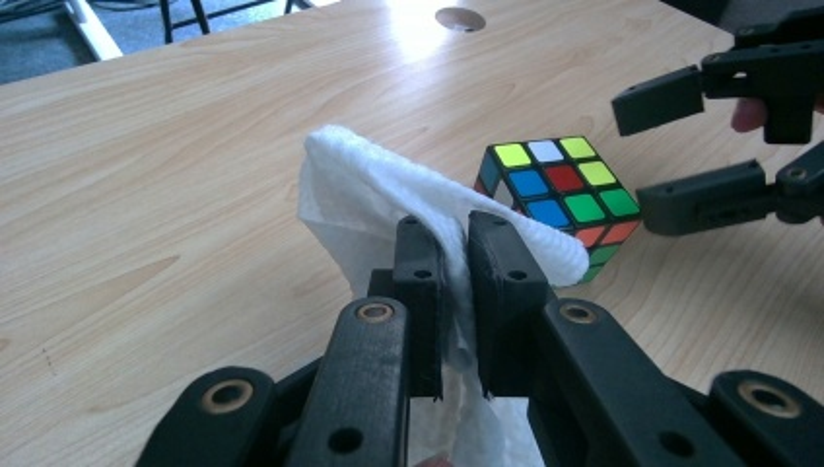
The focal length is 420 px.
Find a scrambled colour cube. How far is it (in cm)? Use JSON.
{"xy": [547, 176], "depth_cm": 19.3}
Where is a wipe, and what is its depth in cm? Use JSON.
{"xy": [364, 187], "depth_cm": 10.7}
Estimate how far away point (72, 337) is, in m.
0.182
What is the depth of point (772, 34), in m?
0.188
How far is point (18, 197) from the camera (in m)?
0.224
